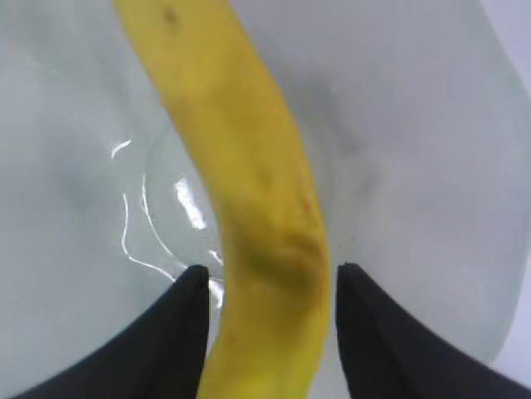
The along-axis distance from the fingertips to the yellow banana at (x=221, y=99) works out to 4.5 cm.
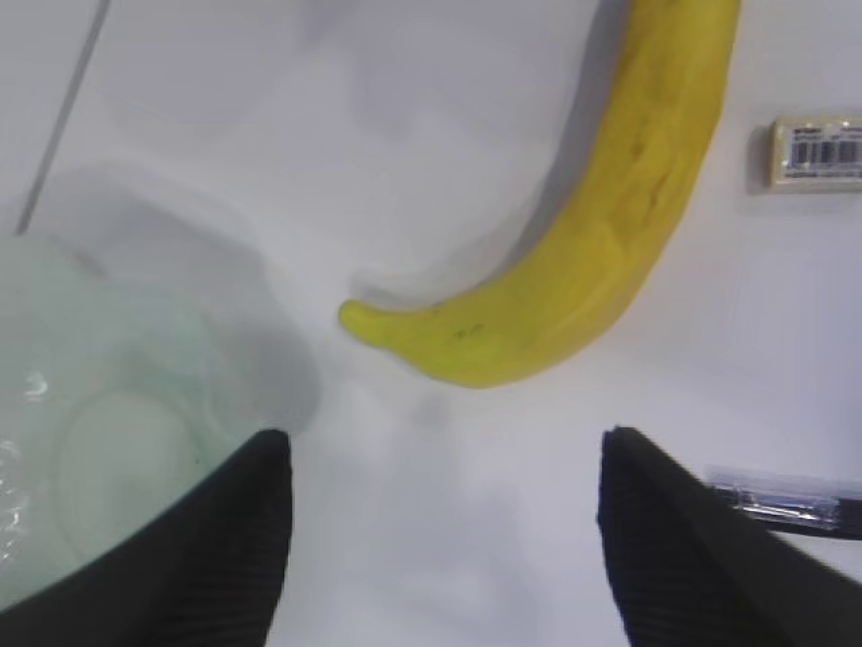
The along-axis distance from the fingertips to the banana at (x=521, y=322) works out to 9.8 cm.
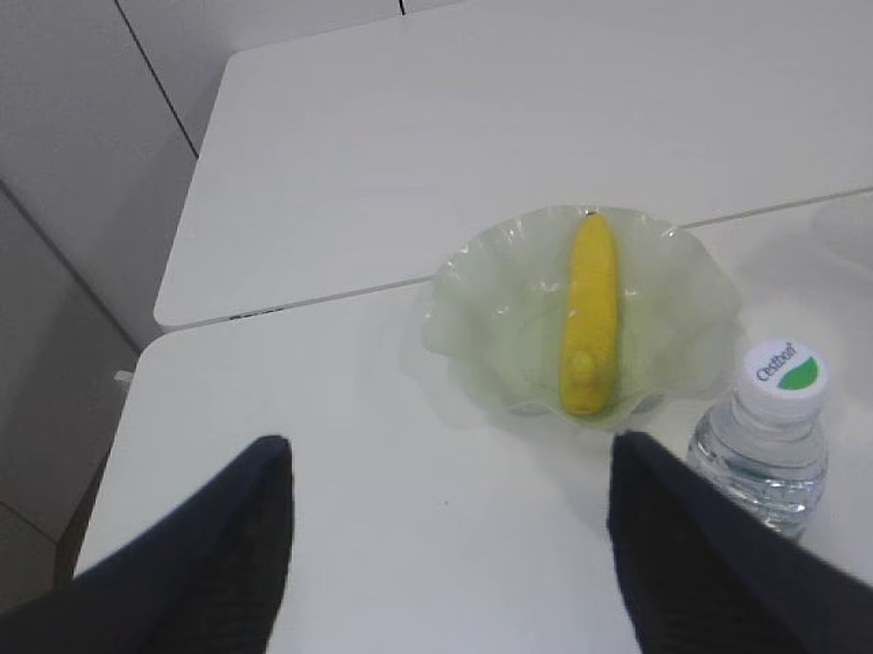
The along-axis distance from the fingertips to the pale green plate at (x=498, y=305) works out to 40.9 cm.
